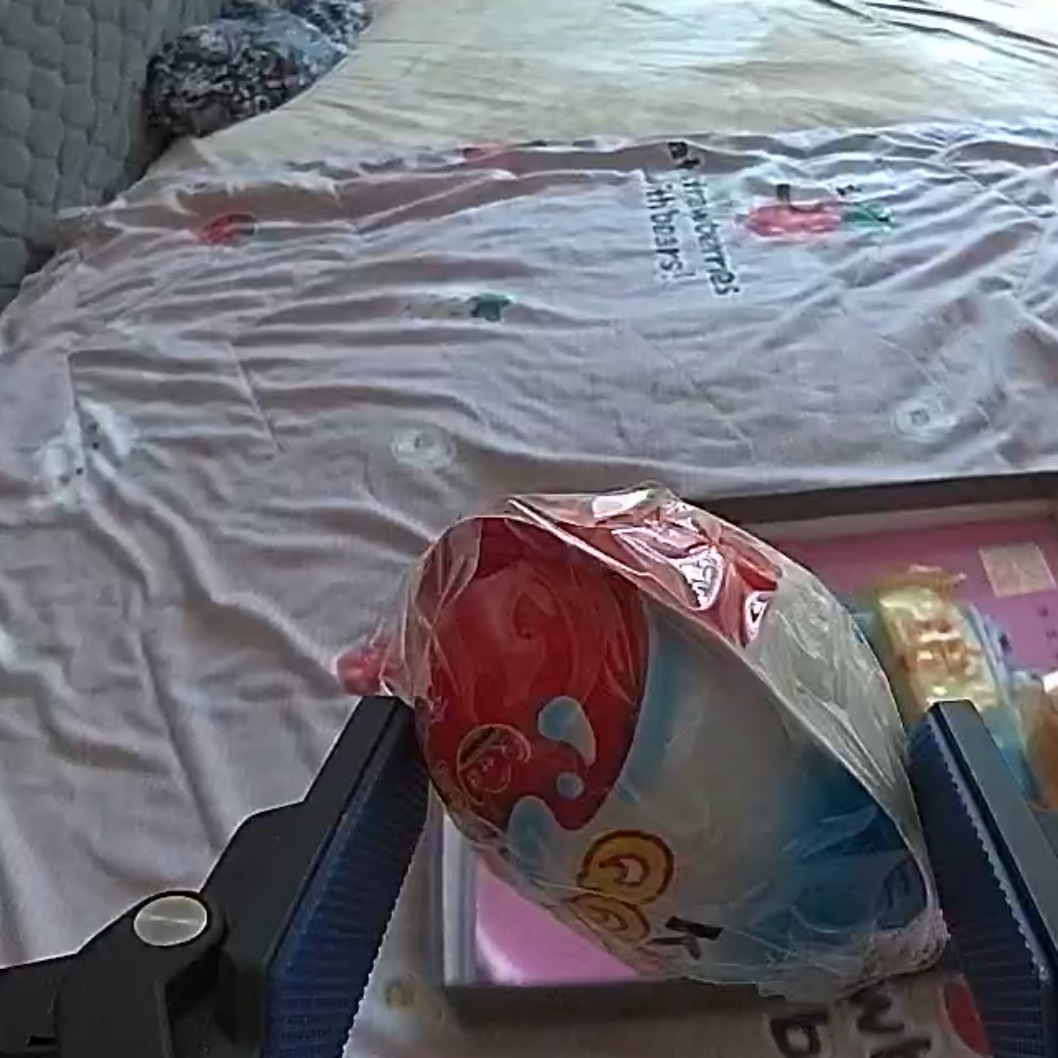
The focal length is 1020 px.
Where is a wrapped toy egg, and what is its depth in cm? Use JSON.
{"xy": [670, 744], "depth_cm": 9.7}
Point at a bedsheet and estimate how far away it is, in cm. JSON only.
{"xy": [199, 480], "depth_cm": 53.3}
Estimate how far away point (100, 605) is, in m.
0.462
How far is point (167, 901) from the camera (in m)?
0.075
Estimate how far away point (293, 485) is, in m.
0.529
